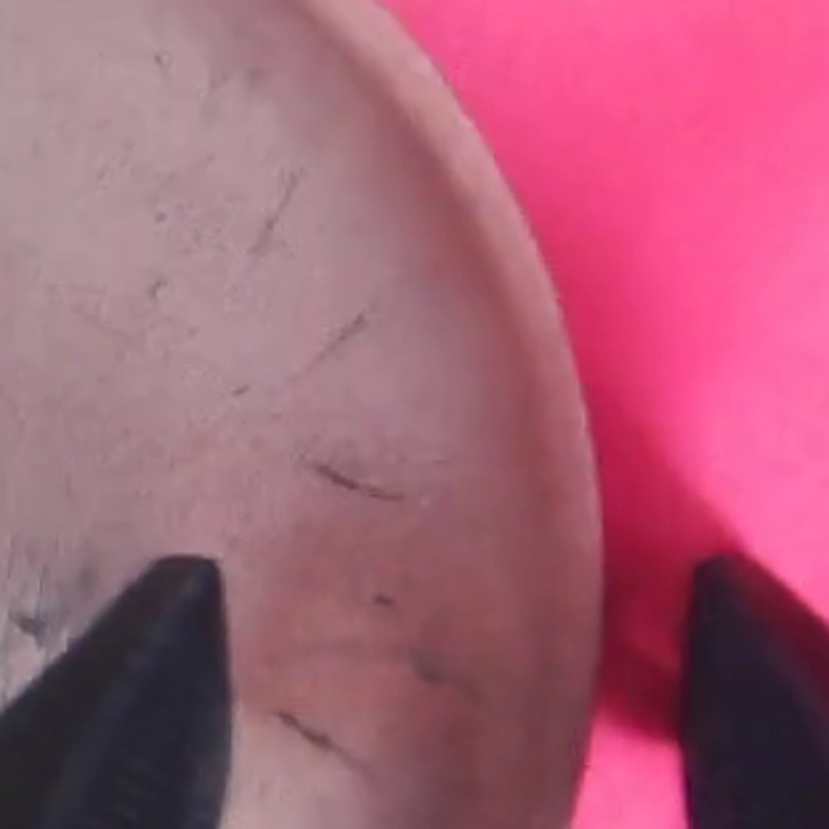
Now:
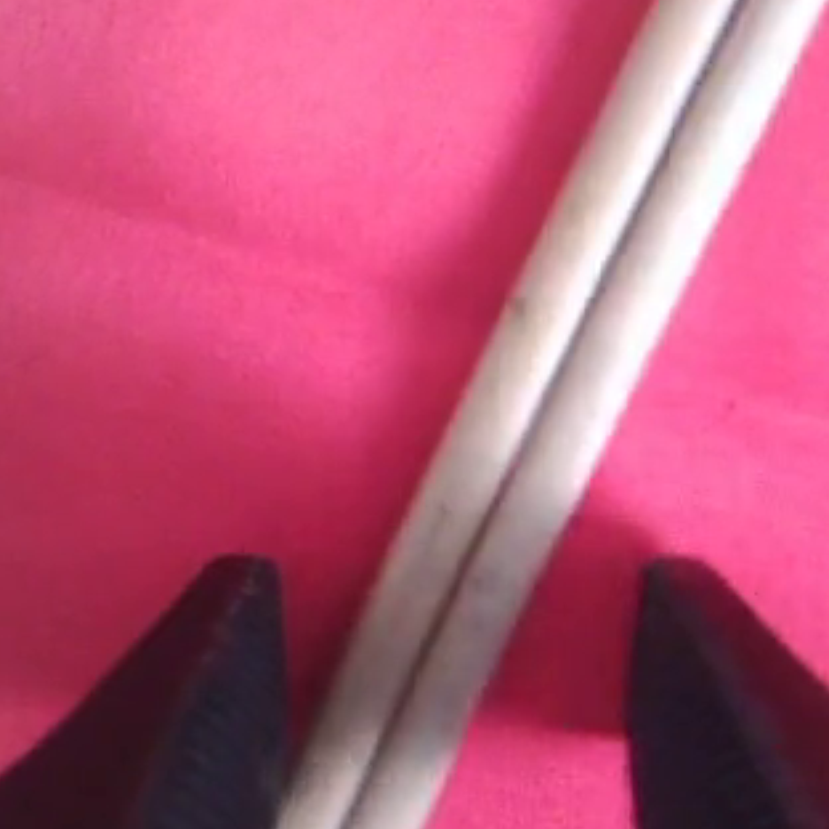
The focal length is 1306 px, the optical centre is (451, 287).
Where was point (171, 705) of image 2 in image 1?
on the gripper
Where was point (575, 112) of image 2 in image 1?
out of view
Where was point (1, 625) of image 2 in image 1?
out of view
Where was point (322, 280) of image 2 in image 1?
out of view
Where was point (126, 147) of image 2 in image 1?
out of view
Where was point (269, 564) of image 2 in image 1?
on the gripper
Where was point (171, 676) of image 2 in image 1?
on the gripper
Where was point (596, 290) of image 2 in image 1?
out of view
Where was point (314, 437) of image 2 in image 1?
out of view
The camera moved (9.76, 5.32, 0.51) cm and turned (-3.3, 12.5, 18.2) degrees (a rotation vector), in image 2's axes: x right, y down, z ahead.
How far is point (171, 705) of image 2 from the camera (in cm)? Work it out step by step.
In image 1: it moves with the camera, so can't triangulate
Estimated depth ≈ 8.8 cm
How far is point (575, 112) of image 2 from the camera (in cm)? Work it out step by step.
In image 1: out of view, so can't triangulate
Estimated depth ≈ 12.0 cm
